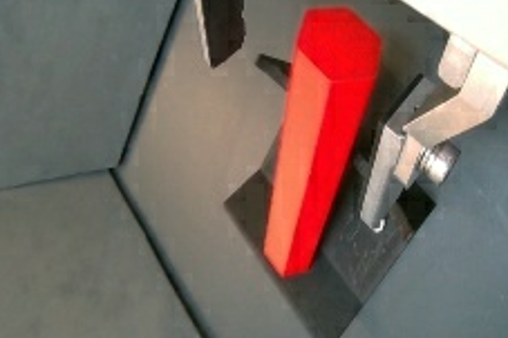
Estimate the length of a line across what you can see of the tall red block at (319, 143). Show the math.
True span ≈ 3.5 cm
Edge pixels: (282, 136), (350, 149)
Apparent span = √((350 − 282)² + (149 − 136)²) = 69 px
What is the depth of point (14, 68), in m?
0.360
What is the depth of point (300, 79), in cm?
15.5
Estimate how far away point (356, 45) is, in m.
0.153
